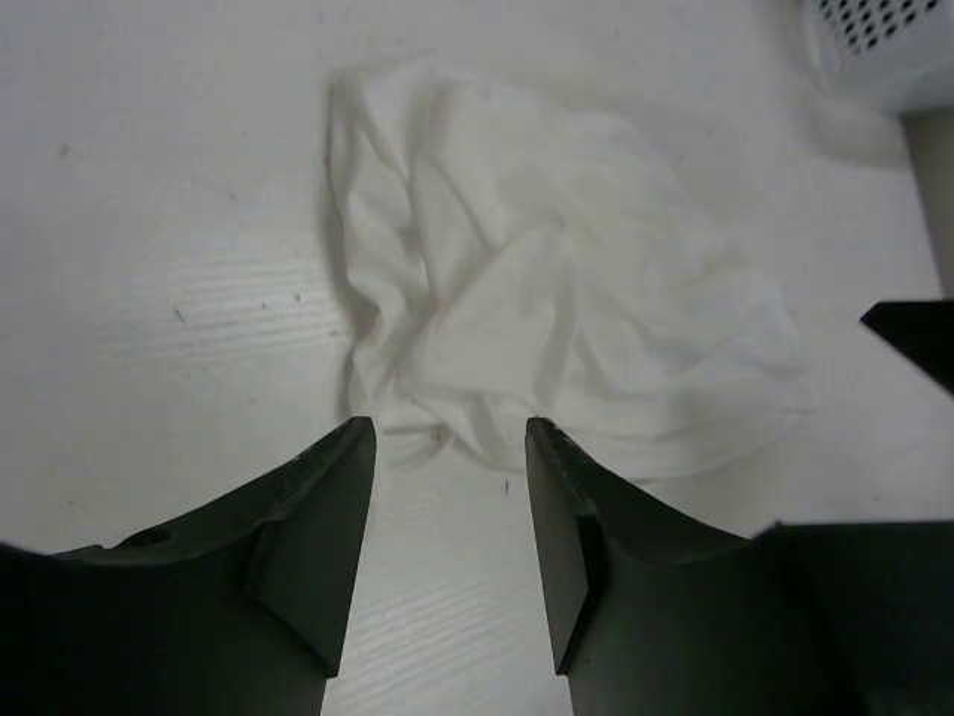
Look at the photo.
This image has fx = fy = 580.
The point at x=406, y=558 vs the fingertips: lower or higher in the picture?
Lower
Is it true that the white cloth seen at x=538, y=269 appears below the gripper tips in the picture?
No
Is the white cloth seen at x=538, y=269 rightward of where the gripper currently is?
Yes
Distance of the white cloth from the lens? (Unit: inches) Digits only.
11.6
